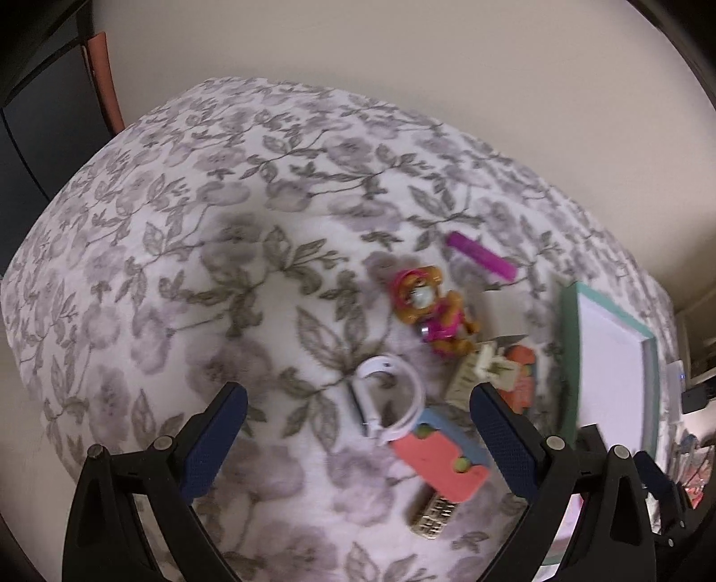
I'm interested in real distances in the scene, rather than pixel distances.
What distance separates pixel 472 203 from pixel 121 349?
39.9 cm

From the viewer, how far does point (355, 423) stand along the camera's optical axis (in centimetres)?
18.4

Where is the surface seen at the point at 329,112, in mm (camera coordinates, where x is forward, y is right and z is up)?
(352, -43, 308)

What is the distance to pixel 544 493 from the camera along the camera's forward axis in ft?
0.142

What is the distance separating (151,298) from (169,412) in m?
0.105

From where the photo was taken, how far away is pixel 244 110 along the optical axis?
0.343 metres

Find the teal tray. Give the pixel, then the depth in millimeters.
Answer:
(568,353), 213 millimeters

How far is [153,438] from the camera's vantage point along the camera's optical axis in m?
0.154

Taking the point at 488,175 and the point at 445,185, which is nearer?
the point at 445,185

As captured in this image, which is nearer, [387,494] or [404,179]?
[387,494]

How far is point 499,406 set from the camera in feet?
0.281

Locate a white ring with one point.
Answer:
[389,398]

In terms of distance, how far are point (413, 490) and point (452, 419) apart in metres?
0.062

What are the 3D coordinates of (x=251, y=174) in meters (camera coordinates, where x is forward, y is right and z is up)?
(0.273, -0.122, 0.153)

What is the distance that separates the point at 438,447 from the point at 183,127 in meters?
0.548

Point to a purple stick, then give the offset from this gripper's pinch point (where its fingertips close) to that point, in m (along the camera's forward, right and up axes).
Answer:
(481,257), offset (0.120, 0.123, 0.085)

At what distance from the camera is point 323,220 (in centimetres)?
25.3

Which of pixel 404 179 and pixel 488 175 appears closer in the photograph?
pixel 404 179

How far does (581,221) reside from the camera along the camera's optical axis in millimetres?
327

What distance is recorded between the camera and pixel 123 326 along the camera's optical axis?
184mm
